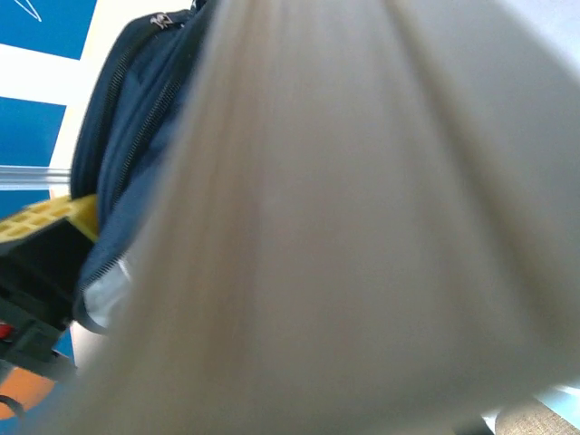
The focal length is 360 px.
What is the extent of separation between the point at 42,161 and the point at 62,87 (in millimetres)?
270

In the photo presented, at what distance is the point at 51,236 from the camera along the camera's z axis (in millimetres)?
195

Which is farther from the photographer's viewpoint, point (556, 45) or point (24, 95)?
point (24, 95)

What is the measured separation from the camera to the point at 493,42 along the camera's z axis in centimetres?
24.9

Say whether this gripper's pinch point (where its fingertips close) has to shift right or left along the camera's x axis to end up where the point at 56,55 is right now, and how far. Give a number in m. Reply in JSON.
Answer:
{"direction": "left", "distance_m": 0.370}

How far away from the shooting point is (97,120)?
221 millimetres

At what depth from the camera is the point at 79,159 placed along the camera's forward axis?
22.2cm

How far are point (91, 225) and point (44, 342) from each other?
68 mm

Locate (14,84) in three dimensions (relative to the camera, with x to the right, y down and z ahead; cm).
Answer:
(-45.7, -22.2, 59.0)

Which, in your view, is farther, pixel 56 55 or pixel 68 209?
pixel 56 55

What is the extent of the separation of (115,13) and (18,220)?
0.447 m

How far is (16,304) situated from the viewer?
0.181 metres

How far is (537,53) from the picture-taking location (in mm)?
232

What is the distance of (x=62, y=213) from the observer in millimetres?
206

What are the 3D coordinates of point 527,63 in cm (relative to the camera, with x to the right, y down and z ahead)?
(16.1, -10.3, 23.6)

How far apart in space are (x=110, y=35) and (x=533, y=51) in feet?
1.880

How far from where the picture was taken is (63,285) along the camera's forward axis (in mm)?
204

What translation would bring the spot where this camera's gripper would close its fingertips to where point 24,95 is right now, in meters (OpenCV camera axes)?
(-0.462, -0.247, 0.522)

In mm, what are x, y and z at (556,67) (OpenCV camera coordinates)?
(172, -96, 226)

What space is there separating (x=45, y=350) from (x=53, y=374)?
0.043ft

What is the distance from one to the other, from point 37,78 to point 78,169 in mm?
511

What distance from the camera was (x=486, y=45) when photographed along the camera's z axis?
9.94 inches

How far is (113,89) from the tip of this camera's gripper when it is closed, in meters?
0.205
